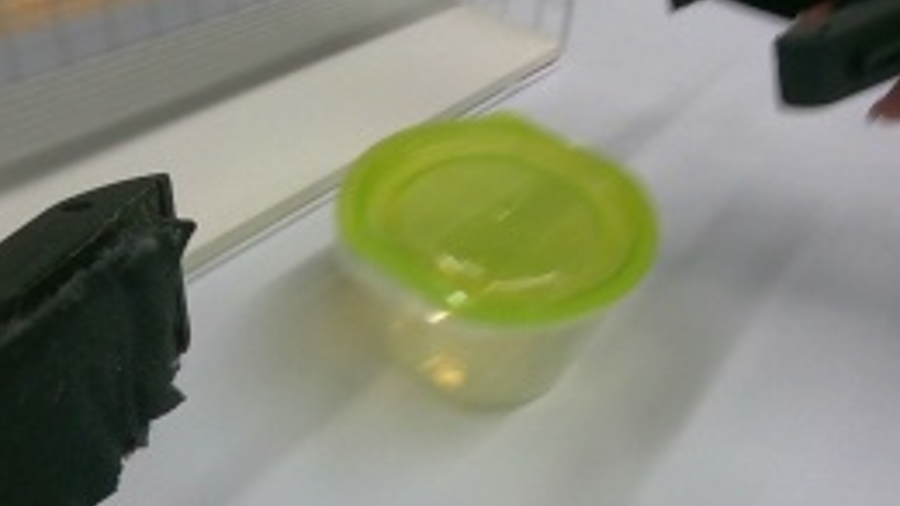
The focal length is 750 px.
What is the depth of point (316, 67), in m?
0.408
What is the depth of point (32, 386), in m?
0.063
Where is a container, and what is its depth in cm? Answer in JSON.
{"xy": [493, 251], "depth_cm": 24.4}
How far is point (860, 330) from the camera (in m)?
0.314
